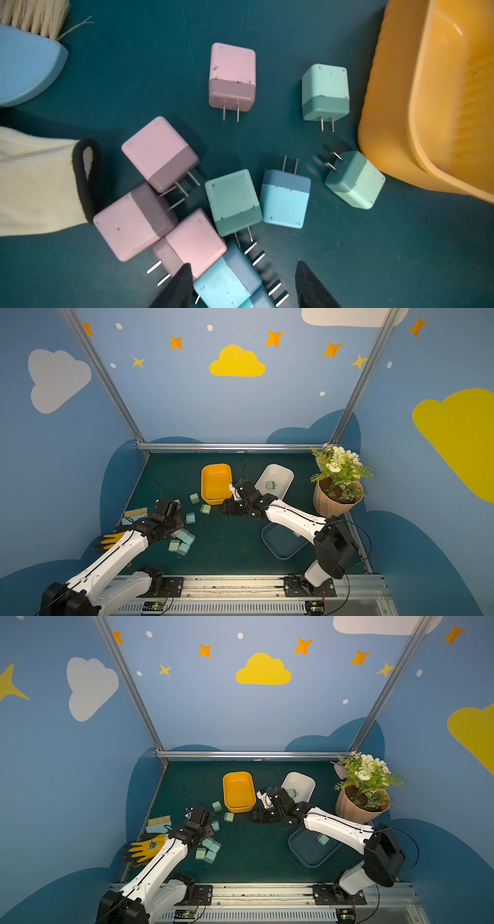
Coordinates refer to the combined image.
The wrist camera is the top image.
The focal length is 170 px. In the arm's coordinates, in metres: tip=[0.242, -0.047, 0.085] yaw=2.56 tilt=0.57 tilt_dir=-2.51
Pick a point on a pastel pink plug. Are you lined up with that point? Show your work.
Pastel pink plug: at (192, 240)
Spot straight below the gripper: (231, 231)
Error right in the picture ~ -0.031 m
Error up in the picture ~ -0.004 m
Picture right, in the arm's axes = (cos(yaw), sin(yaw)) = (cos(2.56), sin(2.56)) = (-0.836, 0.549)
Picture up, in the arm's axes = (-sin(yaw), cos(yaw)) = (-0.549, -0.836)
Move = error right * picture right + error up * picture up = -0.031 * (-0.836, 0.549) + (-0.004) * (-0.549, -0.836) = (0.028, -0.014) m
Goal = tip + move = (0.242, -0.047) + (0.028, -0.014) = (0.270, -0.061) m
Length of the move = sqrt(0.028**2 + (-0.014)**2) = 0.031 m
Lined up (within 0.02 m)? 0.031 >= 0.02, so no
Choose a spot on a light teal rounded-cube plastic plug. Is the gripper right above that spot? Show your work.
Light teal rounded-cube plastic plug: at (227, 277)
Spot straight below the gripper: (231, 231)
Error right in the picture ~ -0.003 m
Error up in the picture ~ -0.034 m
Picture right, in the arm's axes = (cos(yaw), sin(yaw)) = (cos(2.56), sin(2.56)) = (-0.836, 0.549)
Picture up, in the arm's axes = (-sin(yaw), cos(yaw)) = (-0.549, -0.836)
Move = error right * picture right + error up * picture up = -0.003 * (-0.836, 0.549) + (-0.034) * (-0.549, -0.836) = (0.021, 0.027) m
Goal = tip + move = (0.242, -0.047) + (0.021, 0.027) = (0.263, -0.020) m
Length of the move = sqrt(0.021**2 + 0.027**2) = 0.034 m
Lined up (within 0.02 m)? 0.034 >= 0.02, so no
